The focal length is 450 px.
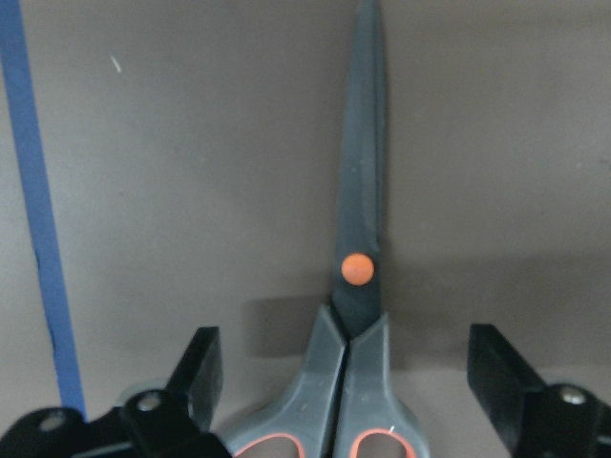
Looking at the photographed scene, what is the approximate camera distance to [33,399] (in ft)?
0.567

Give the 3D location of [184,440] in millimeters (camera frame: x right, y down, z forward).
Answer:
(-25, 42, 87)

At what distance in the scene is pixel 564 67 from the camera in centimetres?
12.6

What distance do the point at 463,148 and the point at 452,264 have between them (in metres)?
0.037

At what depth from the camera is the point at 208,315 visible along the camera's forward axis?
0.156 metres

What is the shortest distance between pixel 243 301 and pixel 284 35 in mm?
87

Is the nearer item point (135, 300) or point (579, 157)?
point (579, 157)

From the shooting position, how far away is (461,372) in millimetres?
150

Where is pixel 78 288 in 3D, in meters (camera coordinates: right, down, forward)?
(-0.084, 0.022, 0.160)

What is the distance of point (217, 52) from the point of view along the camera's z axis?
0.137 m

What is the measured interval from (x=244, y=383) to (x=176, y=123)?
0.093 m

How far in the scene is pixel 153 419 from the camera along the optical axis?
9.2cm

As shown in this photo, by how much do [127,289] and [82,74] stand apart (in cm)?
7.3

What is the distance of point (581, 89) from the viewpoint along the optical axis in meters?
0.127

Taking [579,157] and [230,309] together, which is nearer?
[579,157]

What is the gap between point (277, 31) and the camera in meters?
0.133

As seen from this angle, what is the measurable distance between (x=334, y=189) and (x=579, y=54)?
0.079 m

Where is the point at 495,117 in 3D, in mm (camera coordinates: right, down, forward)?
(54, -32, 131)

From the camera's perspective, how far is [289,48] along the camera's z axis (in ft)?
0.439

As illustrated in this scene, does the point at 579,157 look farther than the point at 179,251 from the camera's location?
No
